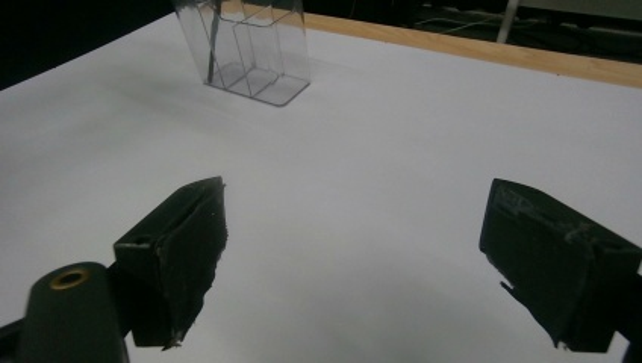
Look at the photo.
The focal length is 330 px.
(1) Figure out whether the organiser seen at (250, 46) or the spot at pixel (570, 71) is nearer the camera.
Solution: The organiser seen at (250, 46).
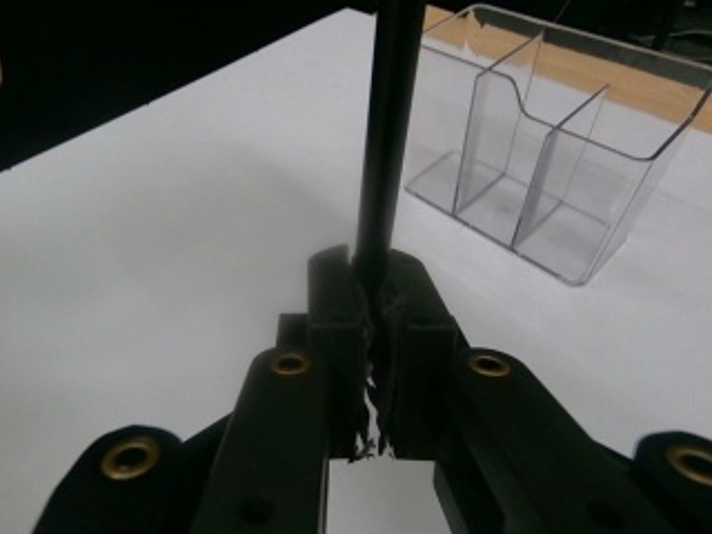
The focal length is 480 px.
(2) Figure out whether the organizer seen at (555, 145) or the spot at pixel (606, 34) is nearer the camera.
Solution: The organizer seen at (555, 145).
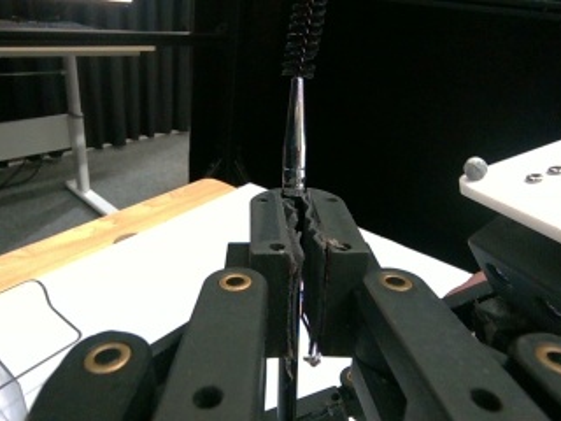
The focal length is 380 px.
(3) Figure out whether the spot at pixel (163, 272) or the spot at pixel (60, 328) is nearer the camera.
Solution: The spot at pixel (60, 328).
